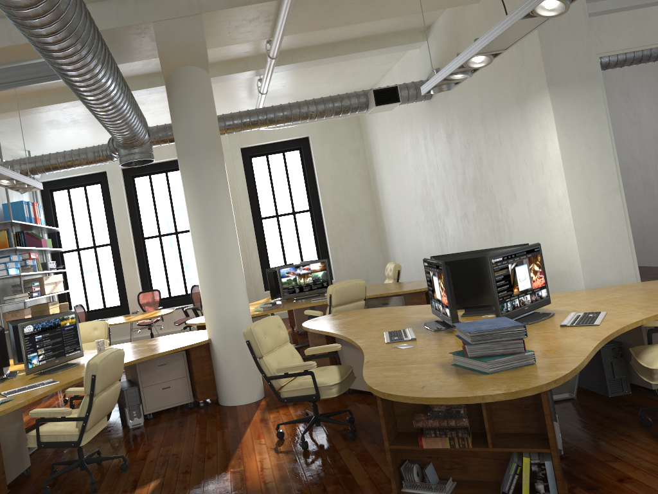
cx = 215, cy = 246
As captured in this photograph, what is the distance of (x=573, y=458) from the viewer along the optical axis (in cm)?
356

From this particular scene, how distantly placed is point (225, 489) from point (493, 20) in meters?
6.06

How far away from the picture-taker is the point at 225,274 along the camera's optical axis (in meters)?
6.16

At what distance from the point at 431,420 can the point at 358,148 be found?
1038 cm

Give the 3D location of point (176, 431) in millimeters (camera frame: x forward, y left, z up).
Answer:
(5579, 380, -1802)

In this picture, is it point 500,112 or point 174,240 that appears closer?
point 500,112

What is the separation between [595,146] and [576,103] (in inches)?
19.5

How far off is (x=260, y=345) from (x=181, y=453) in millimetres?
1199

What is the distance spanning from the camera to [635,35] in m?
5.90

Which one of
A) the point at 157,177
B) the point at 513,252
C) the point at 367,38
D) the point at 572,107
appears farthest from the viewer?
the point at 157,177

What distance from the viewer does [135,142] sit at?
778cm

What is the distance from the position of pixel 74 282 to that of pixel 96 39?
1455 centimetres

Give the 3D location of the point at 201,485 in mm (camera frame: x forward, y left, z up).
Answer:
(4131, 99, -1731)

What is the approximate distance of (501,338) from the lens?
125 inches

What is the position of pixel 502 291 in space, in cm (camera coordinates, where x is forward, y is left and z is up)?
(423, -214, -33)

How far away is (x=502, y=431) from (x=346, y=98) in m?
6.43

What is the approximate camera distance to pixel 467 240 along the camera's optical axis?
27.5ft

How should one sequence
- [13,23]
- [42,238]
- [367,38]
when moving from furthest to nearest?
[42,238], [367,38], [13,23]

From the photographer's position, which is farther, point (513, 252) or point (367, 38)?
point (367, 38)

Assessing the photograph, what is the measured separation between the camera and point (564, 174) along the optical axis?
5881 mm

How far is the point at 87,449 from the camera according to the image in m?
5.48

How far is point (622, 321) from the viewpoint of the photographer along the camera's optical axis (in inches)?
150

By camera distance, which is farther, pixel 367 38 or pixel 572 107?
pixel 367 38
